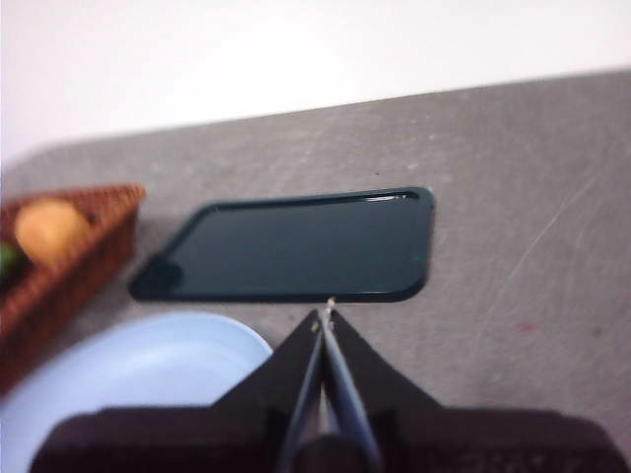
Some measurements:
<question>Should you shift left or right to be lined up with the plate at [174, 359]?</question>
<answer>left</answer>
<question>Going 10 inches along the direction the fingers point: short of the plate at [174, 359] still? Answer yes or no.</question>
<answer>No.</answer>
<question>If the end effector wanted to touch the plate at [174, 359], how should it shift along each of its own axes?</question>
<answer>4.4 inches to the left, 5.3 inches down, 6.8 inches forward.</answer>
